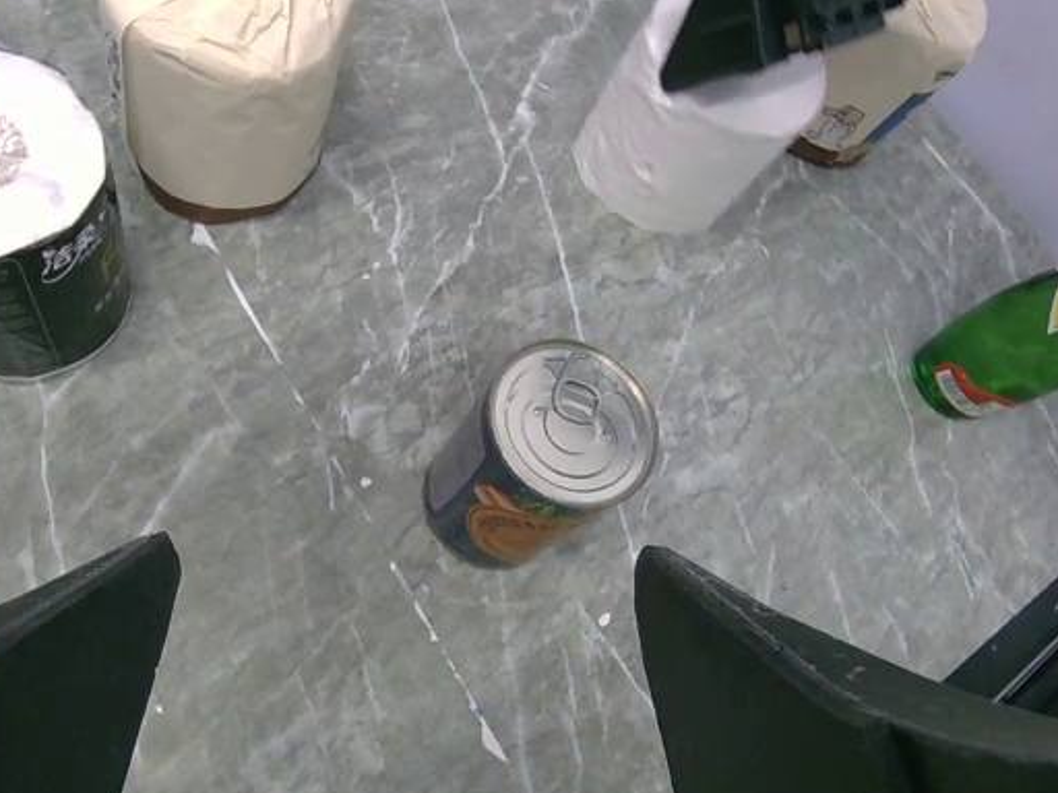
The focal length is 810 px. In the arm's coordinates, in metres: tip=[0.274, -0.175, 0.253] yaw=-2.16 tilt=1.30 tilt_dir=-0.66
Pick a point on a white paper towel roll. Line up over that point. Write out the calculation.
White paper towel roll: at (668, 160)
Where the gripper would land: (276, 708)
Gap right in the picture ≈ 0.192 m
Gap up in the picture ≈ 0.311 m
Picture right, in the arm's axes = (cos(yaw), sin(yaw)) = (cos(-2.16), sin(-2.16)) = (-0.556, -0.831)
Picture up, in the arm's axes = (-sin(yaw), cos(yaw)) = (0.831, -0.556)
Move = gap right * picture right + gap up * picture up = 0.192 * (-0.556, -0.831) + 0.311 * (0.831, -0.556) = (0.152, -0.332) m
New position = tip + move = (0.274, -0.175) + (0.152, -0.332) = (0.426, -0.507) m
Length of the move = sqrt(0.152^2 + (-0.332)^2) = 0.365 m
Lined up to begin with (within 0.02 m)? 0.365 >= 0.02, so no
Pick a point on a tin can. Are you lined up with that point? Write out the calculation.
Tin can: at (552, 449)
Where the gripper would land: (276, 708)
Gap right in the picture ≈ 0.091 m
Gap up in the picture ≈ 0.092 m
Picture right, in the arm's axes = (cos(yaw), sin(yaw)) = (cos(-2.16), sin(-2.16)) = (-0.556, -0.831)
Picture up, in the arm's axes = (-sin(yaw), cos(yaw)) = (0.831, -0.556)
Move = gap right * picture right + gap up * picture up = 0.091 * (-0.556, -0.831) + 0.092 * (0.831, -0.556) = (0.026, -0.127) m
New position = tip + move = (0.274, -0.175) + (0.026, -0.127) = (0.300, -0.302) m
Length of the move = sqrt(0.026^2 + (-0.127)^2) = 0.130 m
Lined up (within 0.02 m)? 0.130 >= 0.02, so no
